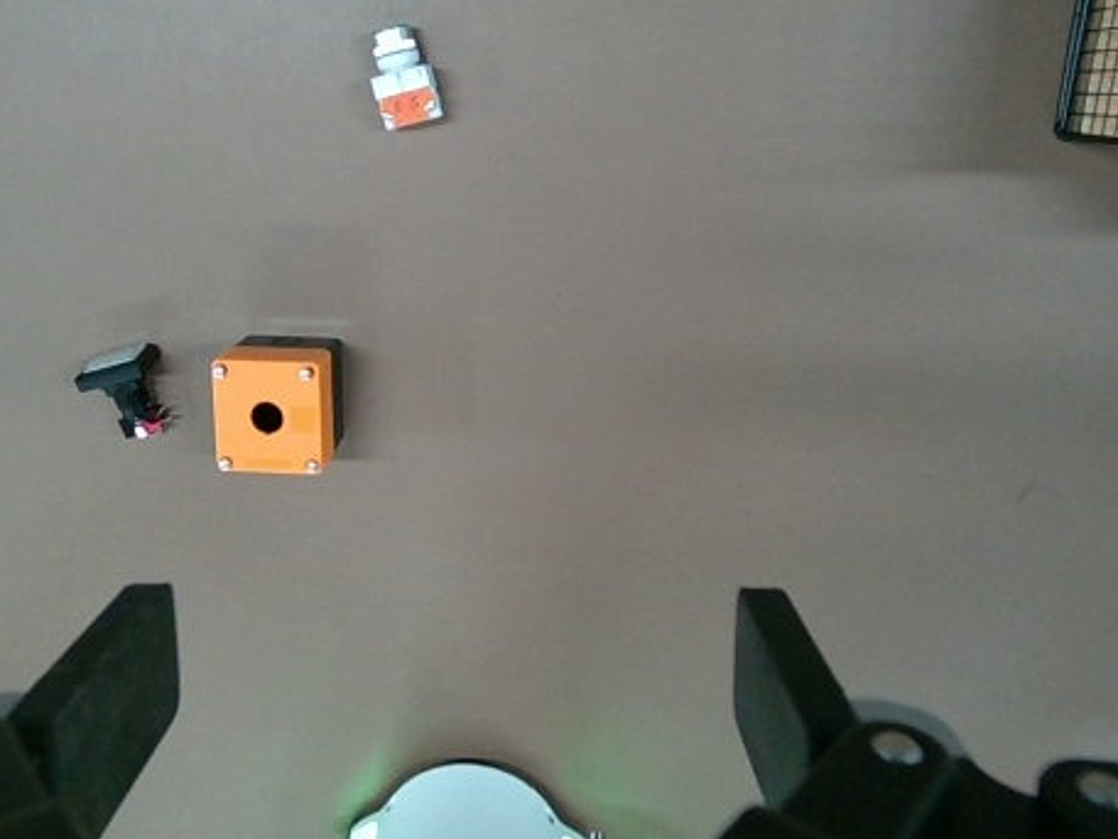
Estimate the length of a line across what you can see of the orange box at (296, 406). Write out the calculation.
Physical span ≈ 8.3 cm
Endpoints: (214, 406), (342, 406)
Span in the image = 342 − 214 = 128 px
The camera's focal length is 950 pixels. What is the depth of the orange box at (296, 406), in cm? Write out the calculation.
Depth = focal length × physical span / span in the image = 950 × 8.3 / 128 = 61.6 cm
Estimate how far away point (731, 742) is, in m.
0.723
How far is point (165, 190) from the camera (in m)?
0.659
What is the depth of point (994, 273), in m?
0.637
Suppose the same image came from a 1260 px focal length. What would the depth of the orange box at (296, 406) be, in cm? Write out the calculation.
Depth = focal length × physical span / span in the image = 1260 × 8.3 / 128 = 81.7 cm
